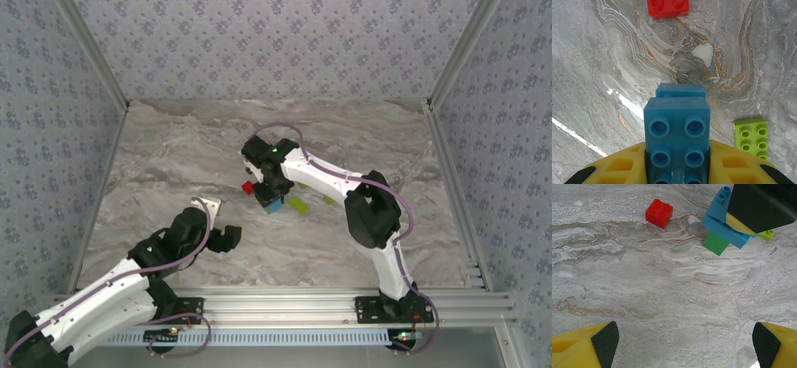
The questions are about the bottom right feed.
Question: Could you estimate how far the green brick near column 715, row 242 is from the fingertips of the gripper, in inches?
Answer: The fingertips are 6.4 inches from the green brick near column 715, row 242.

Question: The red brick near column 658, row 213, left of the hand or right of it?
Answer: Left, that's it.

Question: What's the vertical misalignment between the gripper heading and the red brick near column 658, row 213, seen in the wrist cam, in inches?
Answer: Offset is 1.9 inches up.

Question: Along the gripper's forward direction, how far do the fingertips have left to the red brick near column 658, row 213, in inches?
Answer: 7.0 inches ahead.

